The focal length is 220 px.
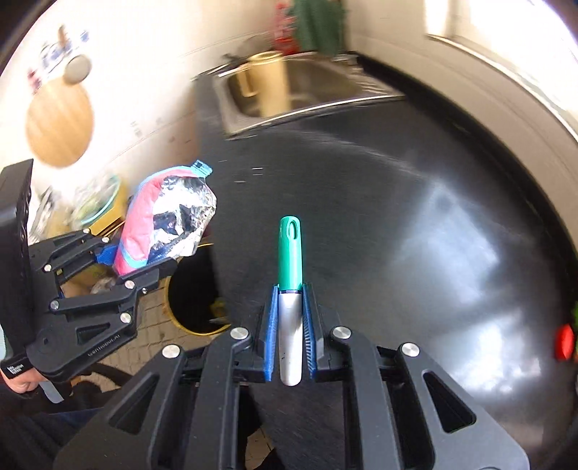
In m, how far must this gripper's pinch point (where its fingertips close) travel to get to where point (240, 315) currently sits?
0.103

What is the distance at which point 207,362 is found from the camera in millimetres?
60

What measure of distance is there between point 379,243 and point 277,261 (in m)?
0.112

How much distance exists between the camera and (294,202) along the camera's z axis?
26.9 cm

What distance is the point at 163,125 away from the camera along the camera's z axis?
83.3 centimetres

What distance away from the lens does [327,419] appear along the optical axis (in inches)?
5.84

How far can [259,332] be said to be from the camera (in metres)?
0.079

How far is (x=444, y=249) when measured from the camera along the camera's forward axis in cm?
21.1

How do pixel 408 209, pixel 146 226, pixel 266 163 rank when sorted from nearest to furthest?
pixel 146 226
pixel 408 209
pixel 266 163

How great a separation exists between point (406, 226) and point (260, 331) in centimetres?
21.6

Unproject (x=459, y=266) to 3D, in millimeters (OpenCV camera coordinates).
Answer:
(192, 34, 197)

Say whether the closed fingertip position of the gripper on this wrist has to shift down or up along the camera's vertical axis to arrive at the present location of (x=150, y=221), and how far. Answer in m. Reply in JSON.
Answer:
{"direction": "up", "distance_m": 0.048}

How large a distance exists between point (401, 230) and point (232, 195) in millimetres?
217

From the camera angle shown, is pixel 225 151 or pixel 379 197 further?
pixel 225 151

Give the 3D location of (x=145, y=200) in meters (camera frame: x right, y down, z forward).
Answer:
(-0.104, -0.027, 0.135)

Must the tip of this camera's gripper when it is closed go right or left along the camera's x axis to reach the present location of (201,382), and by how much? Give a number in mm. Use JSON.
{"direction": "left", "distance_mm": 27}

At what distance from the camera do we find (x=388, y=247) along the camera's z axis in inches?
8.80

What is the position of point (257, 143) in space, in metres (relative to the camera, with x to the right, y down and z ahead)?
(-0.055, -0.153, 0.340)

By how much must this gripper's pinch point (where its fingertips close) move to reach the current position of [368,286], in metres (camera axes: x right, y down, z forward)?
(0.076, 0.012, 0.078)

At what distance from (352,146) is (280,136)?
12.0 centimetres

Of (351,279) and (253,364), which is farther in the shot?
(351,279)

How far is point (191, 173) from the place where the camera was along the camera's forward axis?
15.4 cm

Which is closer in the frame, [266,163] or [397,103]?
[266,163]

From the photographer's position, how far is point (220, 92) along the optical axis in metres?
0.490

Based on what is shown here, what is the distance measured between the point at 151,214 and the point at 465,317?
0.998 feet

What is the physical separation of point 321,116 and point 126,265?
1.242 ft

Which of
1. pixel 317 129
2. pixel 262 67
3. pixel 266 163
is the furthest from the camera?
pixel 262 67
